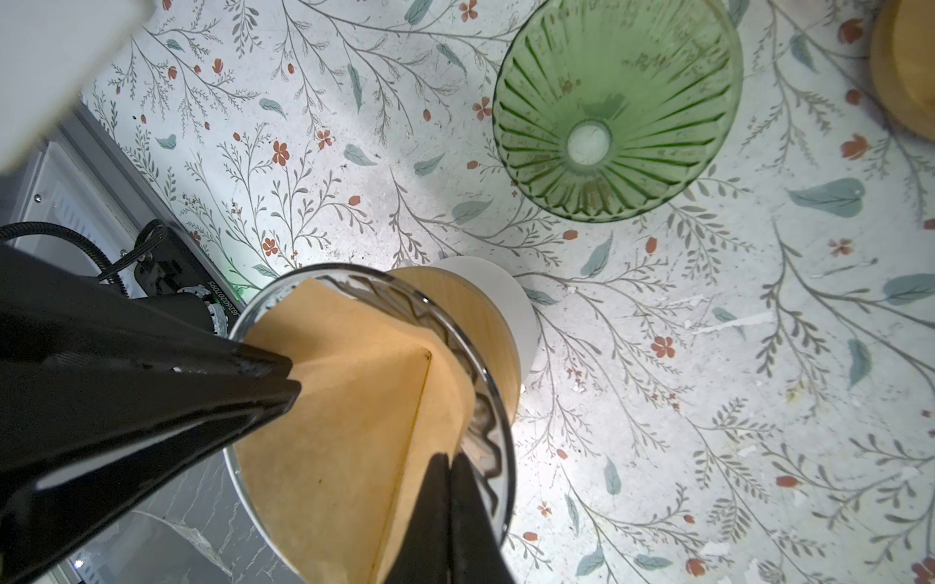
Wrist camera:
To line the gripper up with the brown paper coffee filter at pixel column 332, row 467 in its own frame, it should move 4.5cm left and 3.0cm down.
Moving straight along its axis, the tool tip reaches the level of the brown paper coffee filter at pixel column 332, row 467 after 2.3cm.
